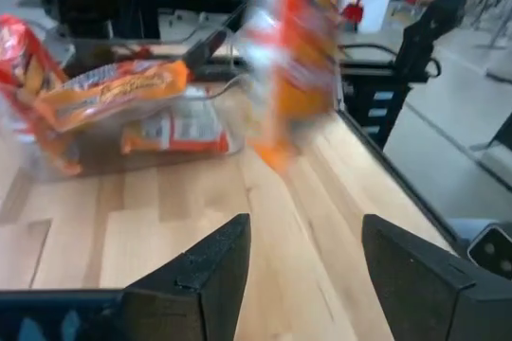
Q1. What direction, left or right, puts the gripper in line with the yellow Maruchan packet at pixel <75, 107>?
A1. left

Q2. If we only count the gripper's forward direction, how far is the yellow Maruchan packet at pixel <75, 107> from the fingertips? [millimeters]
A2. 170 millimeters

